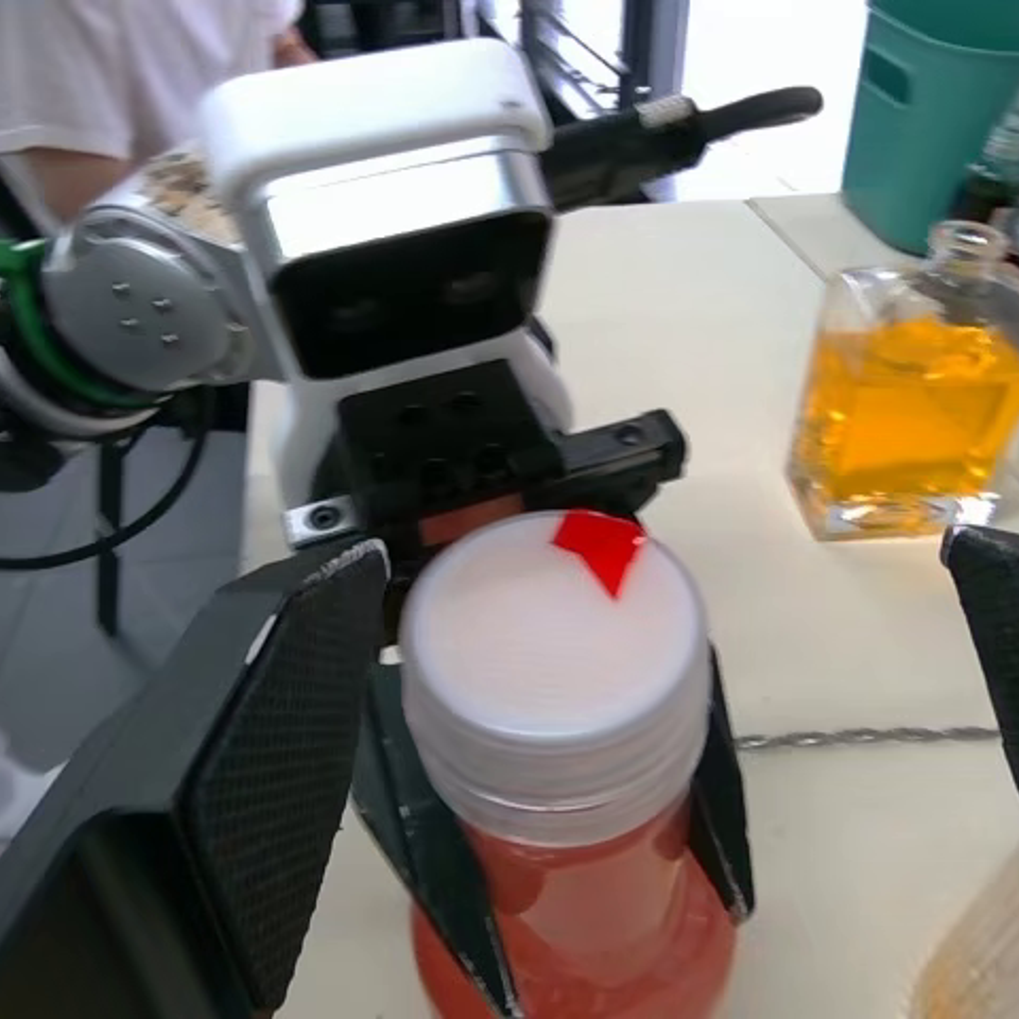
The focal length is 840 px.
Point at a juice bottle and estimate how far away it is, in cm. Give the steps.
Location: (557, 667)
Endpoints: (433, 784), (697, 758)
Apparent size = sqrt((697 - 433)^2 + (784 - 758)^2) = 265 px
Actual size: about 3.4 cm
Distance from the camera = focal length * actual size / apparent size = 840 * 3.4 / 265 = 10.8 cm
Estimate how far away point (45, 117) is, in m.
0.782
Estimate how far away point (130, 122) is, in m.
0.824
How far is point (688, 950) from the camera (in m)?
0.138
